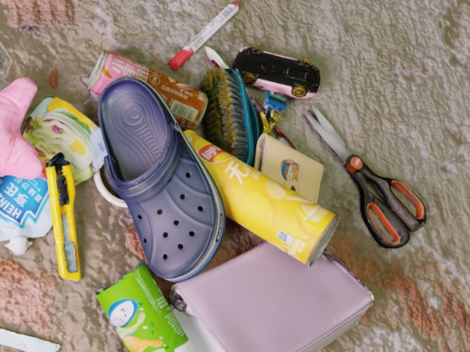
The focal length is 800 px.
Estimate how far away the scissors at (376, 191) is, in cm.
109.5
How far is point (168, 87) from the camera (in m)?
0.990
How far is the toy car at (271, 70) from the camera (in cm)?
110.3
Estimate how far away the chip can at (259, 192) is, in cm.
96.2
